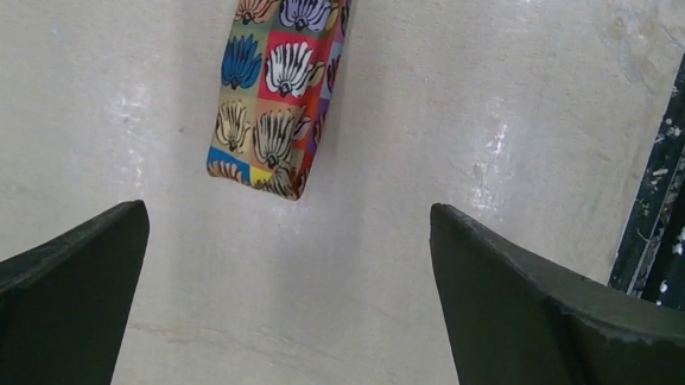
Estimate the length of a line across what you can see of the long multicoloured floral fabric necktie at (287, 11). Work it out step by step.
Real span ~ 3.9 cm
Edges: (238, 2), (346, 22)
Span in the image = sqrt((346 - 238)**2 + (22 - 2)**2) = 110 px
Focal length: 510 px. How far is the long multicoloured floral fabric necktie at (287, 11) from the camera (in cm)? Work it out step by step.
Depth = focal length * real span / span in the image = 510 * 3.9 / 110 = 18.1 cm
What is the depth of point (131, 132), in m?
0.211
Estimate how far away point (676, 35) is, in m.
0.188
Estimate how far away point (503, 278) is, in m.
0.092
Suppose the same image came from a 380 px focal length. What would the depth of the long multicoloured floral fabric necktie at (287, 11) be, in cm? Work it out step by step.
Depth = focal length * real span / span in the image = 380 * 3.9 / 110 = 13.5 cm
